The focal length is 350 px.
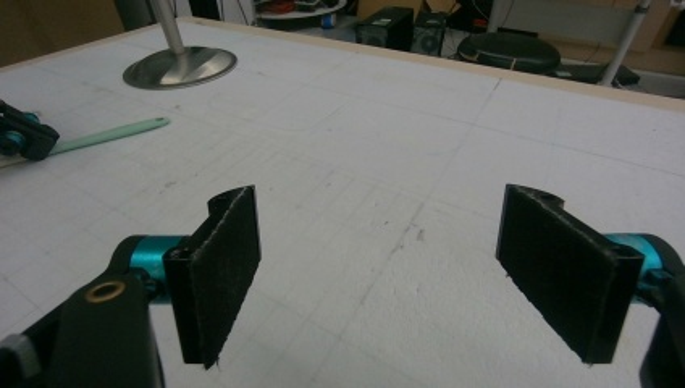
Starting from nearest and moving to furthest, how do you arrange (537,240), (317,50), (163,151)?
(537,240) → (163,151) → (317,50)

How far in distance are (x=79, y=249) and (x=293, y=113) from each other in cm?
22.0

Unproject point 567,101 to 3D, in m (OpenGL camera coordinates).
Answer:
(0.245, 0.101, -0.379)

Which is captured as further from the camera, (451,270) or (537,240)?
(451,270)

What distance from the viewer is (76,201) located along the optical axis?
10.51 inches

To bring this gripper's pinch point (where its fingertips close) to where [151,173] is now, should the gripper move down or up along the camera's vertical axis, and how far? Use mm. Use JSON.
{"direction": "up", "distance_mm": 23}

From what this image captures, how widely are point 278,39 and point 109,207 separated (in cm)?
40.7

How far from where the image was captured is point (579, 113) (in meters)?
0.36

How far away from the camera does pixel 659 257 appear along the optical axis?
7.0 cm

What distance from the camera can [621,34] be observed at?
60.59 inches

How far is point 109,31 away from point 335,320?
2.06m

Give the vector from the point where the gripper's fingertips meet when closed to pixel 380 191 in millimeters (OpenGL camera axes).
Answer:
(20, 8, -156)

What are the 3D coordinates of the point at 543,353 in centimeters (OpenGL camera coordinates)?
(9.9, -7.9, -17.2)

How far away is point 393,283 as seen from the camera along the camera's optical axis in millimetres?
205

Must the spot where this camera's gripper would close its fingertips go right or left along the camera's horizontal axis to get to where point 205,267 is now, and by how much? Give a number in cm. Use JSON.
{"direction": "left", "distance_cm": 3.6}

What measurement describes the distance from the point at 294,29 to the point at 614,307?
10.231 feet

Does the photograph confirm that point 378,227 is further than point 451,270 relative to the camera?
Yes

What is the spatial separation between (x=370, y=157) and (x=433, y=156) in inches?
2.14

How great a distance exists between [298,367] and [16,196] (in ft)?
0.88

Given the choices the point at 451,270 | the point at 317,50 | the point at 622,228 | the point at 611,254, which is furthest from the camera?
the point at 317,50

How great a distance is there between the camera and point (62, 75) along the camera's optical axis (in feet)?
1.55

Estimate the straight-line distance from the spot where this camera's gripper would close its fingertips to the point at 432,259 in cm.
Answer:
12.1

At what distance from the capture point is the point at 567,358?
17.0cm

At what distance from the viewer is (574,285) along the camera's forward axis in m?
0.07

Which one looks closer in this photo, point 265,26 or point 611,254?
point 611,254

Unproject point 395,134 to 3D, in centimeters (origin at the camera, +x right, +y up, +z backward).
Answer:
(5.0, 5.5, -33.1)

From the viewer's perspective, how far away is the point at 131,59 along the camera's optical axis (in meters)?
0.51
